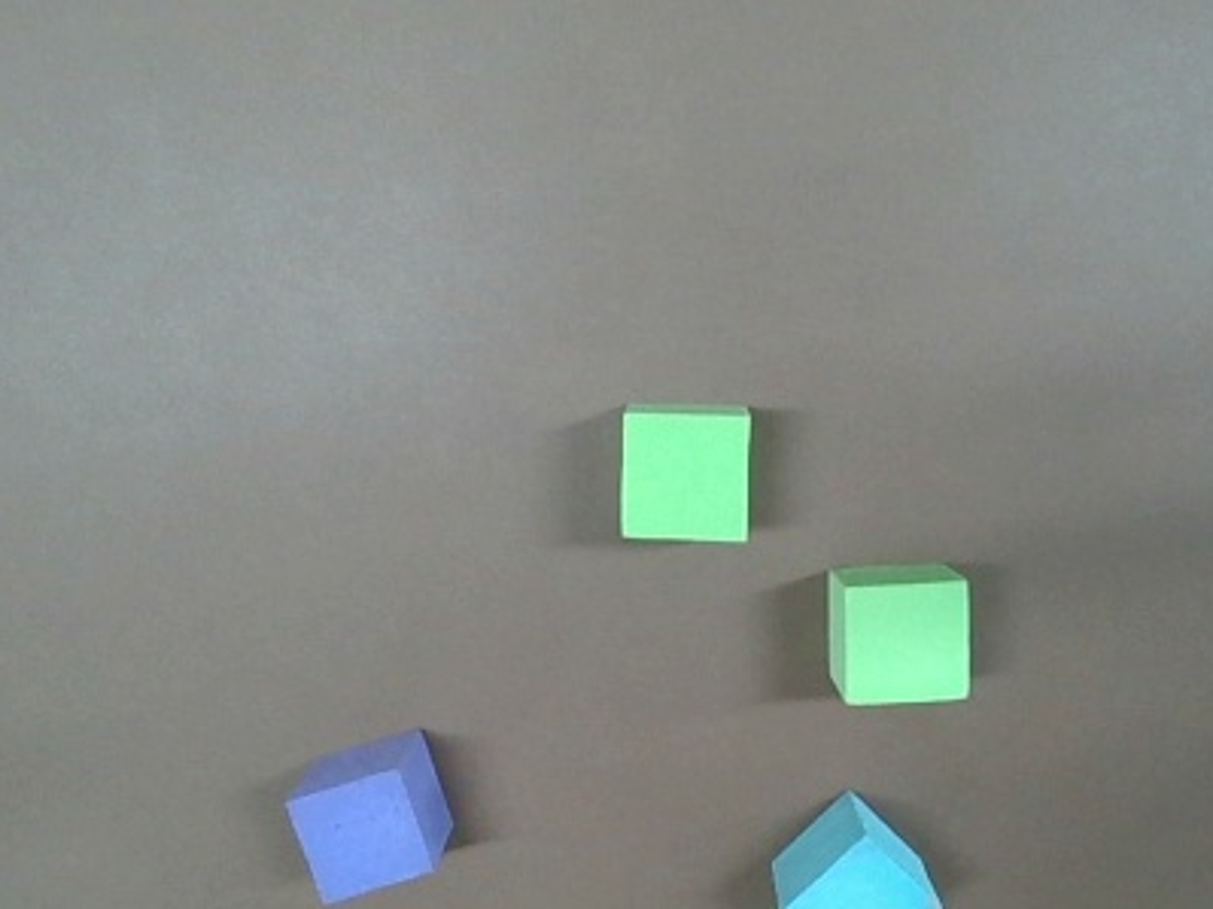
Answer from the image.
Measured against the green block at pixel (898,621), does the purple block at pixel (372,807) sit left or right in the frame? Answer: left
Is the purple block at pixel (372,807) too wide for the robot's fingers, which open to 6 inches? Reply YES or NO. Answer: NO.
which way does the green block at pixel (898,621) move in the image to get to the purple block at pixel (372,807), up or down? Answer: down
